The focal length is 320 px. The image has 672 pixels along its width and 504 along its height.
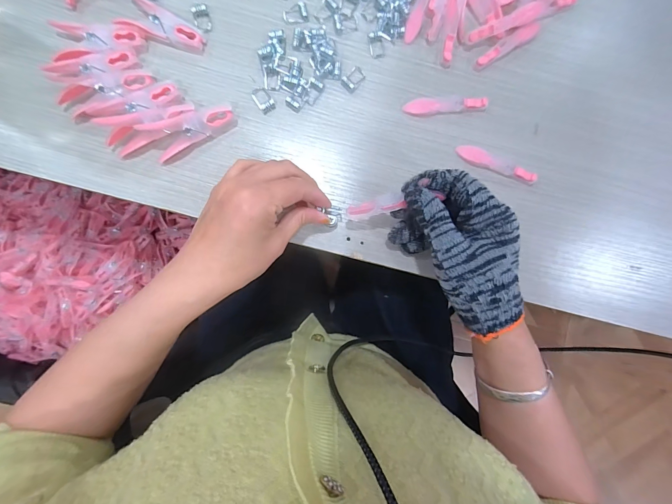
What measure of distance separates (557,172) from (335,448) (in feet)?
1.012

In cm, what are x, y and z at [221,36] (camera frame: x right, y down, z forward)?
(-10.8, -20.2, 29.9)

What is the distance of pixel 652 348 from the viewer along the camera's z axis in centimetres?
101.2

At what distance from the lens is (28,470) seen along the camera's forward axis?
210 millimetres

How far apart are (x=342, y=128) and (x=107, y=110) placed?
21.0 centimetres

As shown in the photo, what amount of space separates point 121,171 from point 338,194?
0.201m

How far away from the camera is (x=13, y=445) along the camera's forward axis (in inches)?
9.07

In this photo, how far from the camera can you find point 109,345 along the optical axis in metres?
0.245

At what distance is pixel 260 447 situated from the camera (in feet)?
0.618

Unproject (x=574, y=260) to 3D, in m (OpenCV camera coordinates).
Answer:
(0.231, 0.008, 0.308)

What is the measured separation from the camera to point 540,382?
25.8cm

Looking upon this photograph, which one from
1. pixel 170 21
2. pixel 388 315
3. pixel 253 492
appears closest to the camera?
pixel 253 492

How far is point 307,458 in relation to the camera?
0.180 meters

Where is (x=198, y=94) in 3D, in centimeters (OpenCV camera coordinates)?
(-12.9, -14.8, 29.9)

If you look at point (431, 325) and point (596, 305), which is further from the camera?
point (431, 325)

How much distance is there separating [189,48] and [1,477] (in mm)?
356

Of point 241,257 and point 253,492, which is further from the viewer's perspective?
point 241,257

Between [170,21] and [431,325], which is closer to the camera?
[170,21]

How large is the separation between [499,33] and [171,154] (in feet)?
1.067

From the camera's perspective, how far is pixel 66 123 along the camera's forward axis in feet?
0.968

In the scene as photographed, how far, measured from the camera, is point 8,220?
2.295 feet

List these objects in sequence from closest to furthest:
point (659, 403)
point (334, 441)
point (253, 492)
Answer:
point (253, 492) → point (334, 441) → point (659, 403)

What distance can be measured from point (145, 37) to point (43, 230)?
0.565 meters
